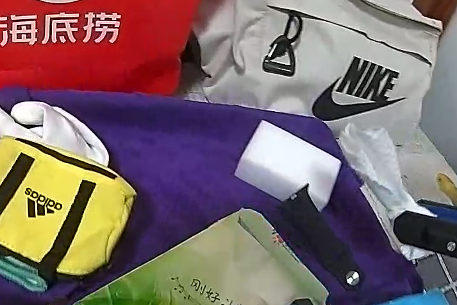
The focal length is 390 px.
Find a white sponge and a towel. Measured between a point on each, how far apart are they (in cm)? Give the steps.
White sponge: at (291, 160), depth ≈ 31.8 cm
Towel: at (188, 150), depth ≈ 34.4 cm
Offset in the image plane ≈ 8.6 cm
Depth offset = 34.4 - 31.8 = 2.6 cm
Distance = √(offset in the image plane² + depth offset²) = √(8.6² + 2.6²) = 9.0 cm
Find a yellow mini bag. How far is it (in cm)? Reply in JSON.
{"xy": [47, 208], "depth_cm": 23.4}
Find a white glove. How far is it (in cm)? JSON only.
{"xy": [34, 124], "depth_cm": 27.4}
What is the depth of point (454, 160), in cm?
58.5
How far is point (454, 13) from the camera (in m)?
0.510
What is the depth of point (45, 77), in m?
0.305
